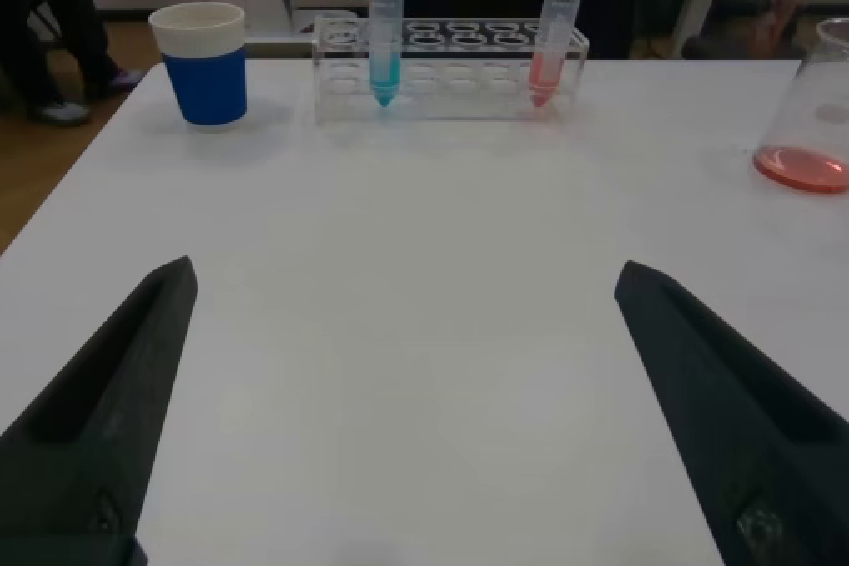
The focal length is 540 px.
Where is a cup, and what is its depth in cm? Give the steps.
Pixel: (204, 89)
Opposite edges: (165, 66), (243, 64)
Size in the image = √((243 - 165)² + (66 - 64)²) = 78 px
Physical size ≈ 6.4 cm
Distance from the camera = focal length × physical size / size in the image = 540 × 6.4 / 78 = 44.3 cm
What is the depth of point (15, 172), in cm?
181.8
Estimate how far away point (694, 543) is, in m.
0.217
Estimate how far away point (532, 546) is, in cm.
21.6
